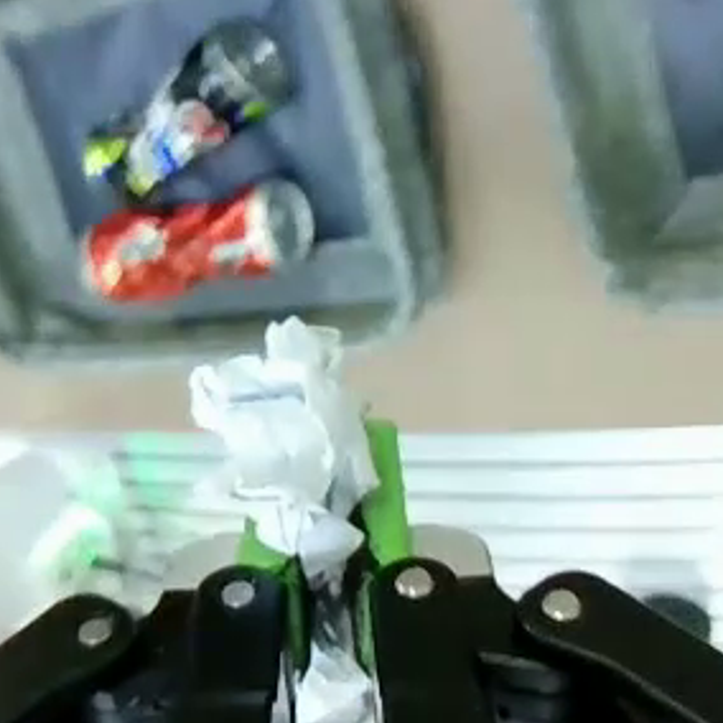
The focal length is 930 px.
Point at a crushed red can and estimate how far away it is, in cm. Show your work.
Pixel: (143, 255)
Endpoints: (86, 267), (312, 220)
Size in pixels = √((312 - 86)² + (267 - 220)²) = 231 px
Real size ≈ 13.1 cm
Distance from the camera = focal length · real size / size in pixels = 930 · 13.1 / 231 = 52.7 cm
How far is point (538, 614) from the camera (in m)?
0.099
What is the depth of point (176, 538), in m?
0.852
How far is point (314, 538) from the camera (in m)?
0.121
